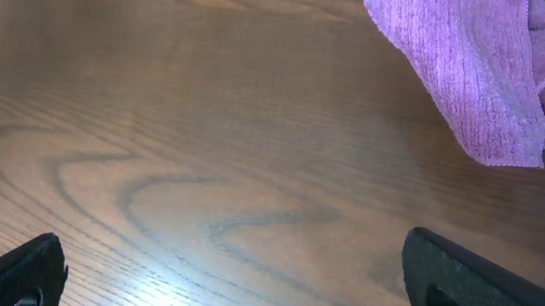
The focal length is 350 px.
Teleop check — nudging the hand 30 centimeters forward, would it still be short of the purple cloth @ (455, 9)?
Nope
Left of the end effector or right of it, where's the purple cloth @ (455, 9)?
Right
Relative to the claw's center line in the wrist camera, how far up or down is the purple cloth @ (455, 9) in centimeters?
4.7 centimeters up
